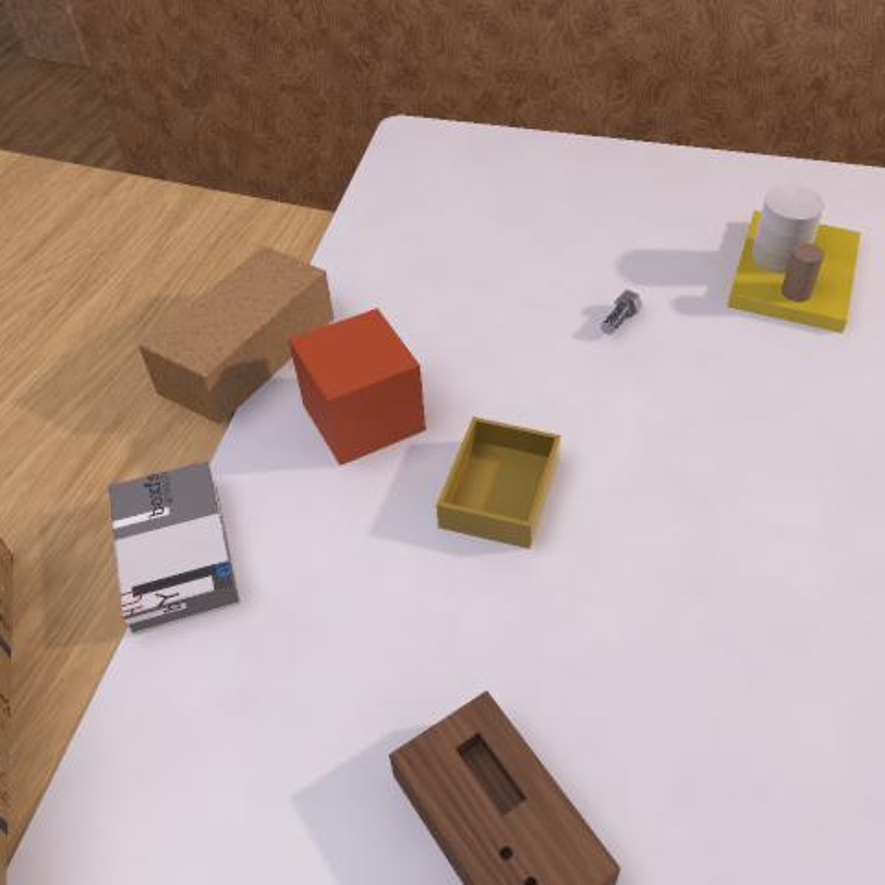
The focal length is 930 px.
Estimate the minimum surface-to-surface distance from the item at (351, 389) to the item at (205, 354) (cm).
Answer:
Approx. 3.2 cm.
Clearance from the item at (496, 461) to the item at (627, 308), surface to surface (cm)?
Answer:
Approx. 10.9 cm.
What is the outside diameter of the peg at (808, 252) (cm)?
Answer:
Approx. 2.0 cm.
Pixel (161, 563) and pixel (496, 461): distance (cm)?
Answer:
Approx. 18.7 cm.
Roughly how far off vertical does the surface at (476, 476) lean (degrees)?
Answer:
Approx. 89 degrees.
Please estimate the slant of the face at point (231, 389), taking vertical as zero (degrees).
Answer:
Approx. 0 degrees.
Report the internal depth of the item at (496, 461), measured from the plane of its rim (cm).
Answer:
Approx. 1.8 cm.
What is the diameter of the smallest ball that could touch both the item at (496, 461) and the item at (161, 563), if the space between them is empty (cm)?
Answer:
Approx. 10.9 cm.
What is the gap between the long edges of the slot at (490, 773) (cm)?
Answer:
Approx. 1.3 cm.
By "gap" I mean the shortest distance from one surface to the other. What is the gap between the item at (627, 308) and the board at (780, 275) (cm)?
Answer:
Approx. 6.0 cm.
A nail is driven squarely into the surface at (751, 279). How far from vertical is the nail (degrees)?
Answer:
Approx. 0 degrees.
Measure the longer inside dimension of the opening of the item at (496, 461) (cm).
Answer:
Approx. 6.1 cm.
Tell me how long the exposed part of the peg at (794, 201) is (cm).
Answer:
Approx. 4.5 cm.
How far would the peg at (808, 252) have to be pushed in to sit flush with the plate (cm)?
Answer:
Approx. 3.4 cm.
